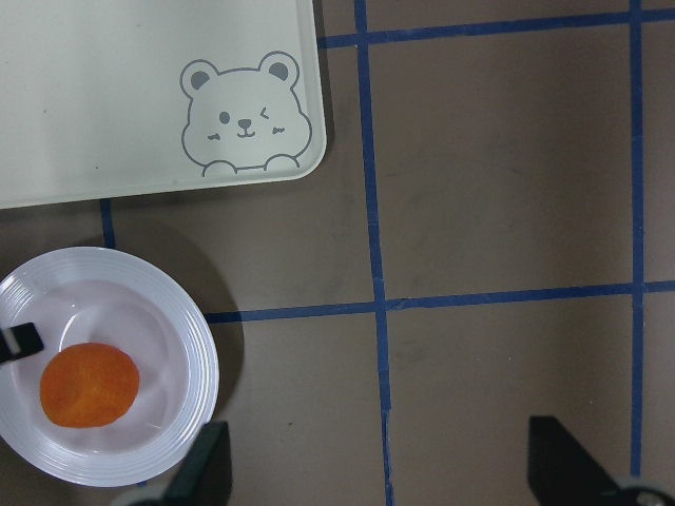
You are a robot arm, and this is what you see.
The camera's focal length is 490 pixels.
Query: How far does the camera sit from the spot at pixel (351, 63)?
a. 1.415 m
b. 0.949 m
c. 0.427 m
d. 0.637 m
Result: c
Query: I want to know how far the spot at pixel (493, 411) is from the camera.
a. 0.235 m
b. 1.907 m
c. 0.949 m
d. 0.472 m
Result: d
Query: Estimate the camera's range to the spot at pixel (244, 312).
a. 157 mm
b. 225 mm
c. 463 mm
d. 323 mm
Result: c
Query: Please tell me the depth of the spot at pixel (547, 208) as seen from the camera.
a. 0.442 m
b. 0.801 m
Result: a
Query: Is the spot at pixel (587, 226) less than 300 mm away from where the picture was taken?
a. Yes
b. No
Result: b
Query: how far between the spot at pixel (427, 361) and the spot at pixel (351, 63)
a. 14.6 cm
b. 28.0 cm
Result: b
